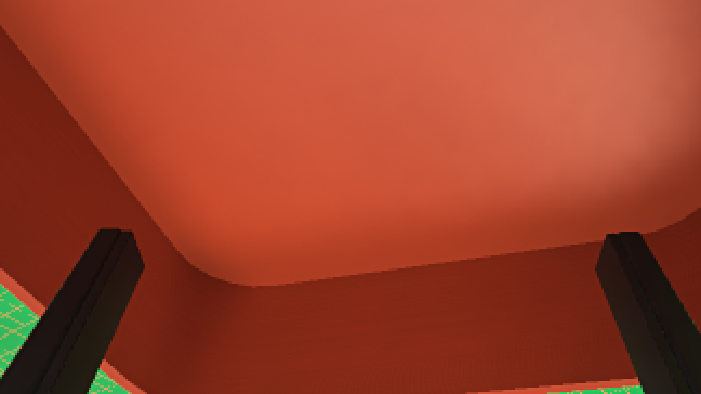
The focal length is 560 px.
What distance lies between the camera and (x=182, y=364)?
25.1 cm

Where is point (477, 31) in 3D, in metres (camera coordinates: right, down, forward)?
(0.041, -0.054, 0.173)

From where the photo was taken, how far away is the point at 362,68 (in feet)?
0.615

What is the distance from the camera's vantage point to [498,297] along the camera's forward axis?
240 millimetres

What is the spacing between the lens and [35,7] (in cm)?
18.1

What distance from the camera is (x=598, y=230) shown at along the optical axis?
0.779 feet

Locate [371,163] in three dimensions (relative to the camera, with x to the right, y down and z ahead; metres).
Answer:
(0.009, -0.014, 0.219)

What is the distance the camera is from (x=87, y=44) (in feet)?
0.623

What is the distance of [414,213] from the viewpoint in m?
0.238

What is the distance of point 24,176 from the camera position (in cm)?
19.1

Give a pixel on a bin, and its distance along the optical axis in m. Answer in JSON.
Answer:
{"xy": [364, 27], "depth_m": 0.176}
